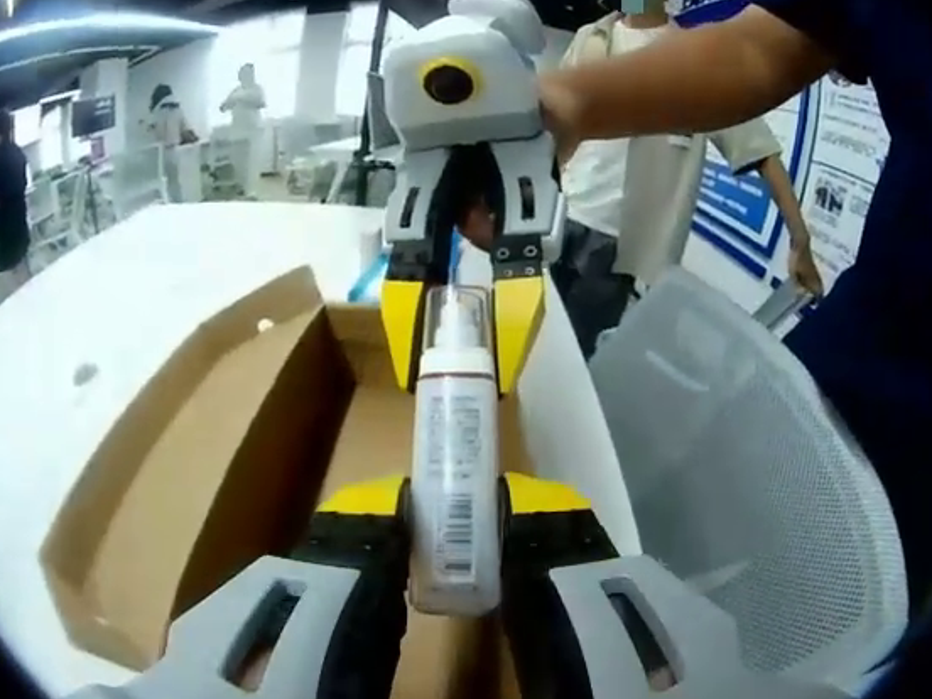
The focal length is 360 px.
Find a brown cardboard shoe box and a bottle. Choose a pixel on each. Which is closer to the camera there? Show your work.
Brown cardboard shoe box: at (279, 407), depth ≈ 20.6 cm
Bottle: at (455, 431), depth ≈ 10.9 cm
Compare the depths: 10.9 < 20.6
Answer: bottle
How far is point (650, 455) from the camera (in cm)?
28.8
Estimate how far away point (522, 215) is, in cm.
15.7
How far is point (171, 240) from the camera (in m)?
0.578
